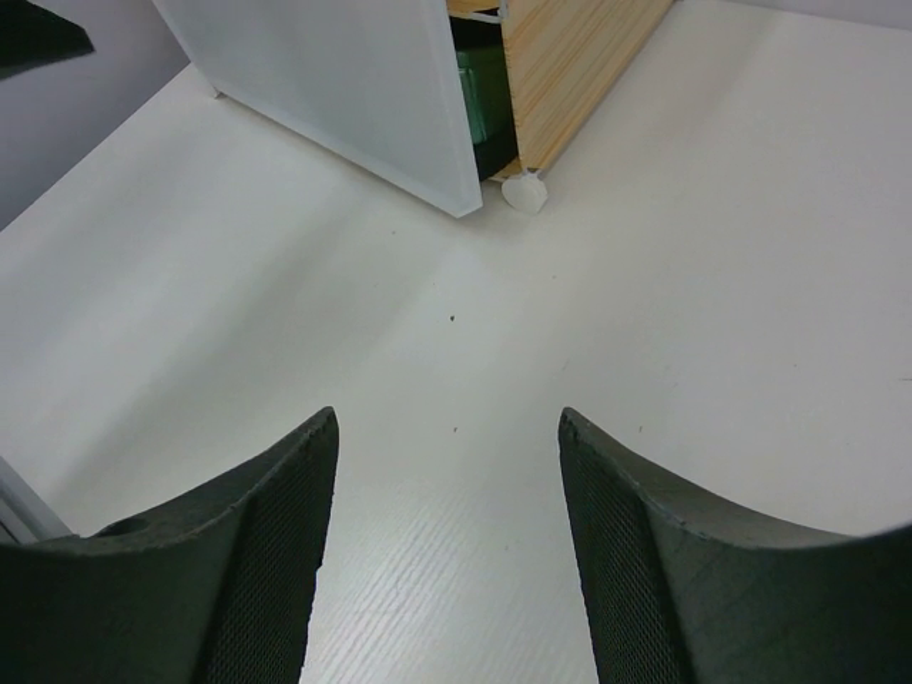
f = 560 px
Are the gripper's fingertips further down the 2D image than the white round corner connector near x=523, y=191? yes
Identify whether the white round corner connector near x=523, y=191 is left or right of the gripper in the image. right
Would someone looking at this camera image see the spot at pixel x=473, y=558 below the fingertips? yes
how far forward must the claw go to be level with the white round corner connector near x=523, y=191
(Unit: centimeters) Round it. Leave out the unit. 29
